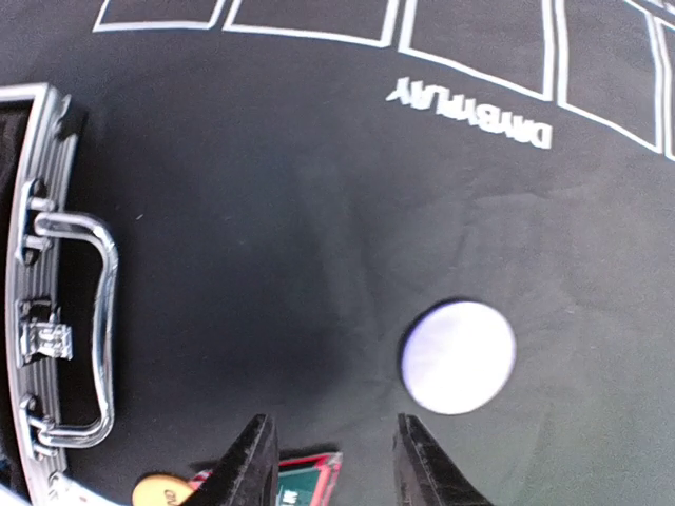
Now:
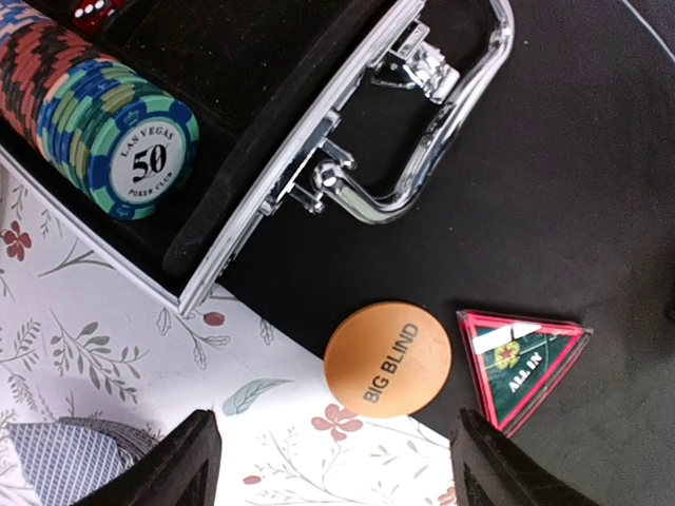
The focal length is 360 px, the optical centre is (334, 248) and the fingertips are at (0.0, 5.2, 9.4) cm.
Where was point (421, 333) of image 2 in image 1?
[179, 494]
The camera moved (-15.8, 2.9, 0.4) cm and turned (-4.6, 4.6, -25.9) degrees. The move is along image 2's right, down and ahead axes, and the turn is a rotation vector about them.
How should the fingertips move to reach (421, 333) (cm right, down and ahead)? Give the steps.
In image 1: (179, 494)
Lens distortion: too large to triangulate
Estimated depth ~ 12.8 cm
Right of the camera ~ 3.2 cm
Down from the camera ~ 3.2 cm
Offset = (right, down, depth) - fingertips = (3.2, 3.2, 12.8) - (0.0, 5.2, 9.4) = (3.2, -2.0, 3.4) cm
Is that point where the fingertips would close? no
